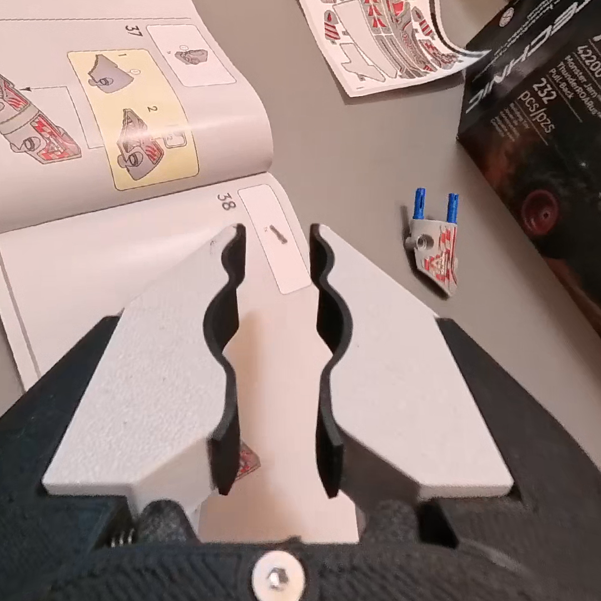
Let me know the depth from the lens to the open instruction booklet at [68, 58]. 18.5 cm.
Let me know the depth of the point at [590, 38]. 20.6 cm.
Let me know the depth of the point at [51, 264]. 16.9 cm.
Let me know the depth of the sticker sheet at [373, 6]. 28.6 cm.
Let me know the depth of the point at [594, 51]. 20.8 cm.
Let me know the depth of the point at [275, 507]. 17.9 cm.
